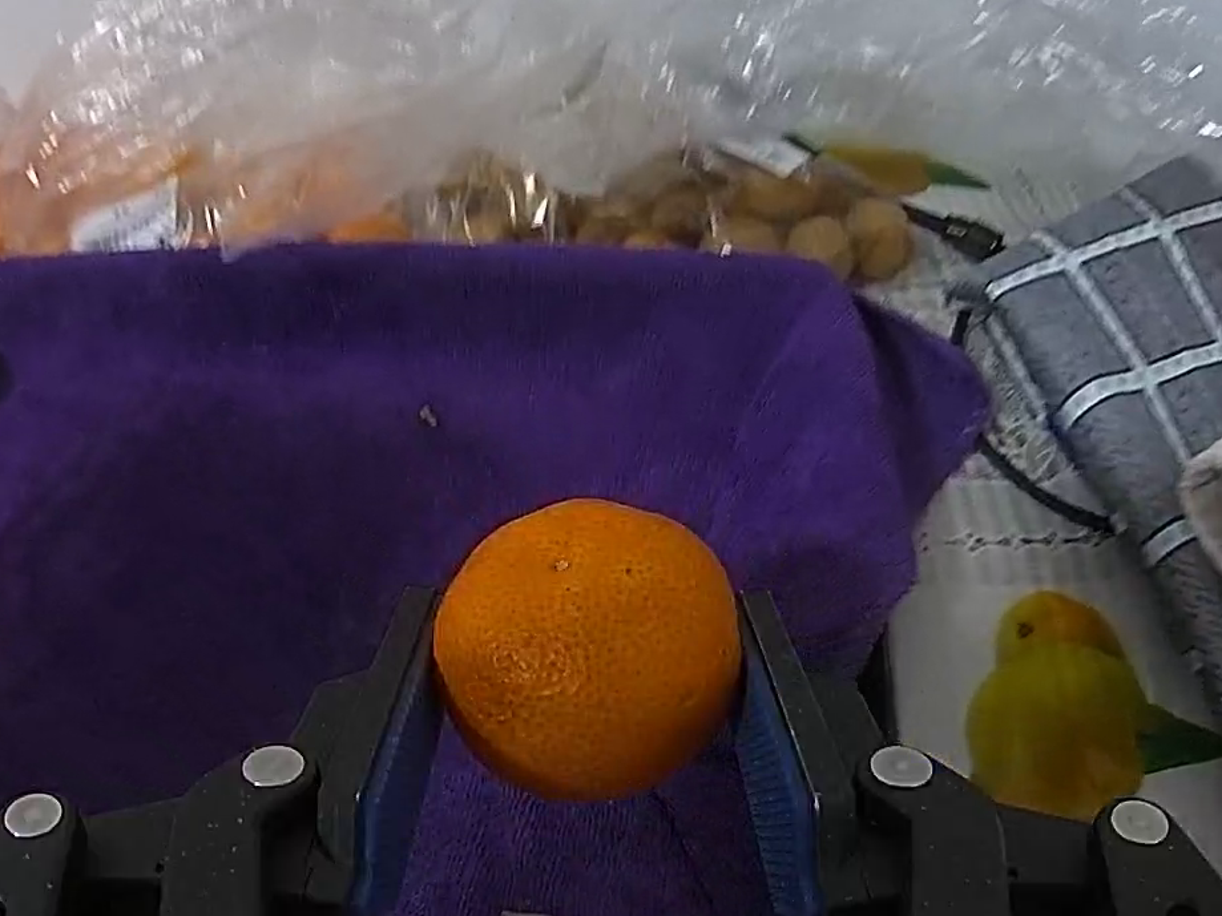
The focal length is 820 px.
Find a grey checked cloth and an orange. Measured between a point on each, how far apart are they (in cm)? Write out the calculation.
Grey checked cloth: pixel (1105, 317), depth ≈ 19.1 cm
Orange: pixel (588, 634), depth ≈ 9.5 cm
Difference across the image ≈ 15.1 cm
Depth difference = 19.1 - 9.5 = 9.6 cm
Straight-line distance = √(difference across the image² + depth difference²) = √(15.1² + 9.6²) = 17.9 cm
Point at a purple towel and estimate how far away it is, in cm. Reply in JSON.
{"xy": [122, 503], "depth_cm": 21.2}
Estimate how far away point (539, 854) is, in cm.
14.7
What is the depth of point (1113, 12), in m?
0.154
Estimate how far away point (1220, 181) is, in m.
0.203
